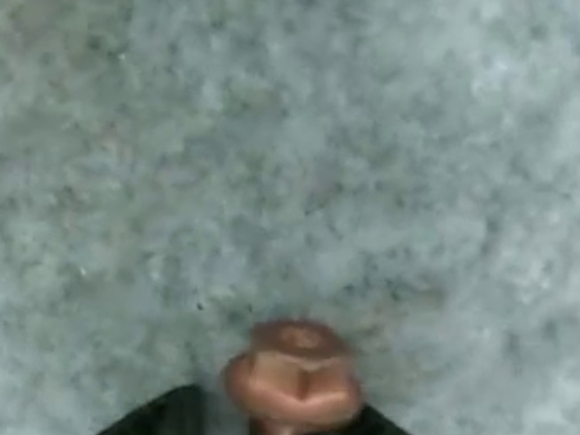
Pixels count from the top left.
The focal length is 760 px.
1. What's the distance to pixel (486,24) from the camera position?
Approx. 11.1 centimetres.
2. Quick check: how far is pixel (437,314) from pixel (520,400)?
Approx. 2.0 centimetres.
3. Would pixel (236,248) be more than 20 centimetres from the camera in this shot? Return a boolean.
False
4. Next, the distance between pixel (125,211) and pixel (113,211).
Approx. 0.2 centimetres.
